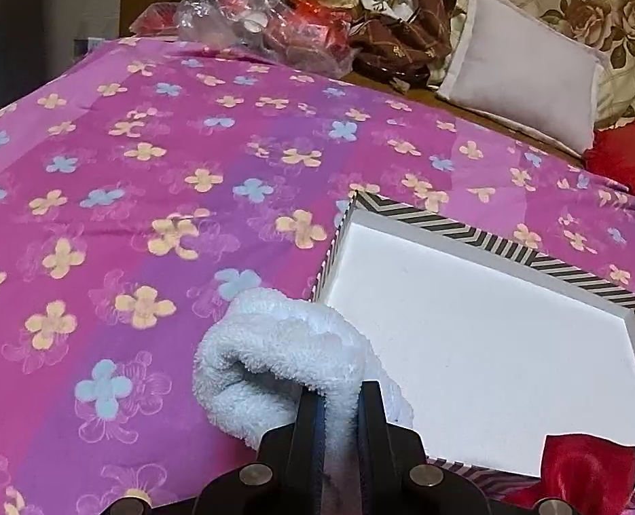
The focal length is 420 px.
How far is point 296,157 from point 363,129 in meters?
0.14

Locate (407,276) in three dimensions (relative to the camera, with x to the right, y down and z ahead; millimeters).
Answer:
(76, 16, 347)

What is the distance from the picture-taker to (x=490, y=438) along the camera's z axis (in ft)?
0.81

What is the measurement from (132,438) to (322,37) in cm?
82.6

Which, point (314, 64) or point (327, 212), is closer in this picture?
point (327, 212)

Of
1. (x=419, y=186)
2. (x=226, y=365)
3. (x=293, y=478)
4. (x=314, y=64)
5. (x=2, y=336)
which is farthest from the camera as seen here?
(x=314, y=64)

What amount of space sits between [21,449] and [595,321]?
49.2cm

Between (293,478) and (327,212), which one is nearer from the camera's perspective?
(293,478)

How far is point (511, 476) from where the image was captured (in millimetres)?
189

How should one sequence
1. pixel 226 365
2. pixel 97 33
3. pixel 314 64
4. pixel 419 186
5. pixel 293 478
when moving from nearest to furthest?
pixel 293 478 < pixel 226 365 < pixel 419 186 < pixel 314 64 < pixel 97 33

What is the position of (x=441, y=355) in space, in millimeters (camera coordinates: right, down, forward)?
(91, 72, 292)

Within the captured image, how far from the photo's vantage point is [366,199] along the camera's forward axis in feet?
1.21

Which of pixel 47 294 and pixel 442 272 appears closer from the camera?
pixel 47 294

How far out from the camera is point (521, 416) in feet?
0.86

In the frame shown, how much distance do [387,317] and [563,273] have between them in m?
0.20

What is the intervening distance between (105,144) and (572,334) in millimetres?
535

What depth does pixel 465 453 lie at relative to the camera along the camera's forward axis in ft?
0.78

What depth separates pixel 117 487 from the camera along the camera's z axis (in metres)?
0.18

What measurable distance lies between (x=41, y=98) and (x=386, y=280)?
539mm

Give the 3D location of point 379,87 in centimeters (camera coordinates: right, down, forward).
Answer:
(13.0, -37.0, 84.4)

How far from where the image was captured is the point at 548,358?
307 millimetres

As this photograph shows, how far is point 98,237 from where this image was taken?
1.053 ft

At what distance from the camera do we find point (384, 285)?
13.15 inches
